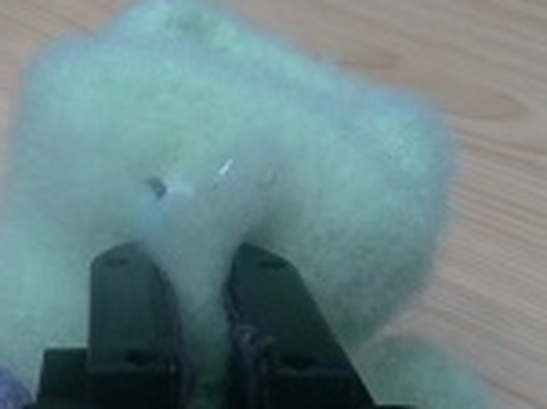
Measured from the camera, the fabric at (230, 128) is 9.7 cm away.
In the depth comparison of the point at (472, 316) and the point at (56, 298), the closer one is the point at (56, 298).
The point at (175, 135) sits 9.5 cm from the camera.
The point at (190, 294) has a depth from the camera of 8.9 cm.
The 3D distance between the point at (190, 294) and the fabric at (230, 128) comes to 2.1 cm.
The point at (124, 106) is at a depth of 9.6 cm.
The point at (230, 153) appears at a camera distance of 9.5 cm.
